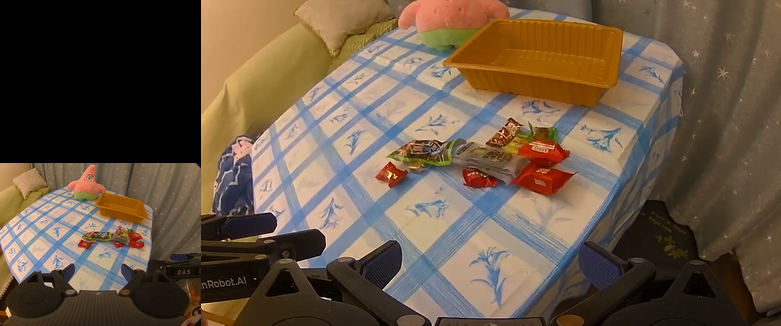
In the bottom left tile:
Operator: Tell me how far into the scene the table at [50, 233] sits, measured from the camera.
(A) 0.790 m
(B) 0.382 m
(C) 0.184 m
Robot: (B) 0.382 m
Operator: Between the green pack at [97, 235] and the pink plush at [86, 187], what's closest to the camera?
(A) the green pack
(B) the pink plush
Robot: (A) the green pack
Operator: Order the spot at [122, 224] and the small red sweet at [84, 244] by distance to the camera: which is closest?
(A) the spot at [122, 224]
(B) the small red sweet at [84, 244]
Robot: (B) the small red sweet at [84, 244]
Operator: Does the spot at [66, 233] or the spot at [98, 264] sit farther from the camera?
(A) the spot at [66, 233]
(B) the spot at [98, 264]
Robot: (A) the spot at [66, 233]
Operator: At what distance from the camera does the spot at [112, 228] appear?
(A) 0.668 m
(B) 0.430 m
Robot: (B) 0.430 m
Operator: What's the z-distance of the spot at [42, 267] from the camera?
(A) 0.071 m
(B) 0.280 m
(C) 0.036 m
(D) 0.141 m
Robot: (B) 0.280 m
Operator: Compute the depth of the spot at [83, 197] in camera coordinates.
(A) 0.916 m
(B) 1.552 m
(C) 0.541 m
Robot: (C) 0.541 m
